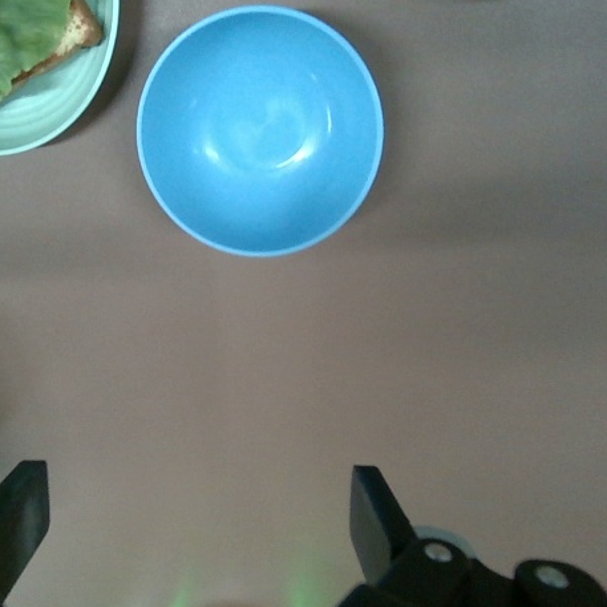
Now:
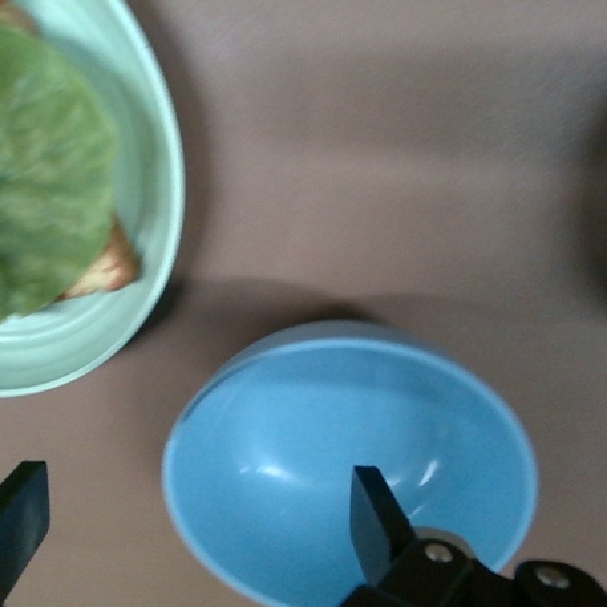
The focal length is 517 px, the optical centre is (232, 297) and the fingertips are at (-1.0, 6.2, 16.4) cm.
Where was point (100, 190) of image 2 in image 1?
out of view
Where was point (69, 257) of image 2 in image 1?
[51, 18]
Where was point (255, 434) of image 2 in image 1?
[198, 114]
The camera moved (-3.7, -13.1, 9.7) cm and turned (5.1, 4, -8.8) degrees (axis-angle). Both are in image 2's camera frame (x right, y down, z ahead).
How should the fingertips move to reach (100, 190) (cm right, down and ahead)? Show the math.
In image 1: out of view, so can't triangulate
Depth ≈ 17.8 cm
Right of the camera = (x − centre x) × depth / focal length = (100 − 232) × 17.8 / 517 = -4.5 cm
Down from the camera = (y − centre y) × depth / focal length = (190 − 297) × 17.8 / 517 = -3.7 cm
From the fingertips = (right, down, depth) − fingertips = (-4.5, -3.7, 17.8) − (-1.0, 6.2, 16.4) = (-3.5, -9.9, 1.4) cm
Would closing now pinch that exact spot? no
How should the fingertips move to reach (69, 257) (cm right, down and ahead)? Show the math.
In image 1: (51, 18)
Lens distortion: small
With the camera's turn undone = (51, 18) rotated by (-5.1, -4, 8.8) degrees = (60, 43)
Shift in y = 43 − 257 = -214 px
Pixels from centre = 43 − 297 = -254 px
Depth = (focal length × move down − pixels from centre × move ahead) / shift = (517 × (-13.1) − (-254) × 9.7) / (-214) = (-6772.7 − (-2463.8)) / (-214) = -4308.9 / (-214) = 20.1 cm
Right of the camera = (x − centre x) × depth / focal length = (69 − 232) × 20.1 / 517 = -6.3 cm
Down from the camera = (y − centre y) × depth / focal length = (257 − 297) × 20.1 / 517 = -1.6 cm
From the fingertips = (right, down, depth) − fingertips = (-6.3, -1.6, 20.1) − (-1.0, 6.2, 16.4) = (-5.3, -7.8, 3.7) cm
Would closing now pinch that exact spot? no
